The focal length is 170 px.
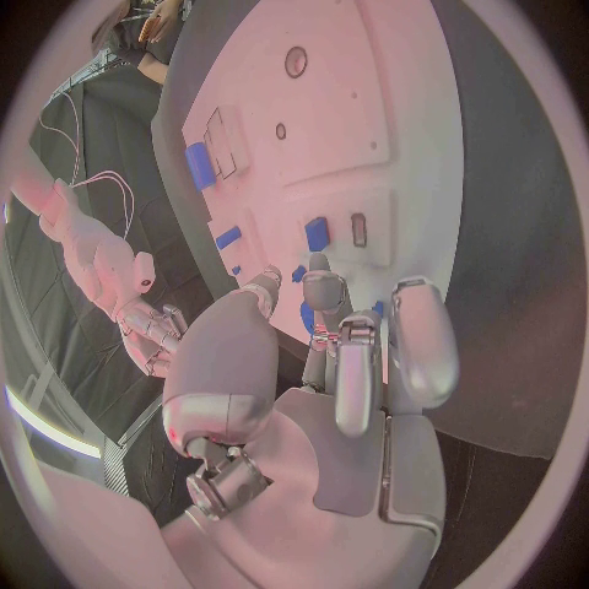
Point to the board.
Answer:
(368, 111)

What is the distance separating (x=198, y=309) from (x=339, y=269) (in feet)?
4.23

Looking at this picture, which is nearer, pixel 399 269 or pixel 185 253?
pixel 399 269

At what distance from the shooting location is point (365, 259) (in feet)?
0.46

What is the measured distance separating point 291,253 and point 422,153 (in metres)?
0.16

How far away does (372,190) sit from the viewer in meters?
0.10

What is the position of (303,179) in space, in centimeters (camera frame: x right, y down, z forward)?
(0.6, -8.4, 13.5)

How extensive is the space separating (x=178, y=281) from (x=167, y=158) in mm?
811

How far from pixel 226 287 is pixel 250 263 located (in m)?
0.27

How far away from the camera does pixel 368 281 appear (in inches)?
6.23

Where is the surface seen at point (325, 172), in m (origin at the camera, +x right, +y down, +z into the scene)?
(0.023, -0.080, 0.119)

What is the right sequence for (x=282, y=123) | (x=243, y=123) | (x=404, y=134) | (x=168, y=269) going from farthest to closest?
(x=168, y=269)
(x=243, y=123)
(x=282, y=123)
(x=404, y=134)

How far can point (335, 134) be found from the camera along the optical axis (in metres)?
0.10

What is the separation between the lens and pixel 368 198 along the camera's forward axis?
0.11 metres

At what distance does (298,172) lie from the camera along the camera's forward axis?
134mm

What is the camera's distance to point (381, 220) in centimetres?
11.2

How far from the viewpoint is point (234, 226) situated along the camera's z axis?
0.24 meters

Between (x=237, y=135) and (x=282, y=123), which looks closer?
(x=282, y=123)
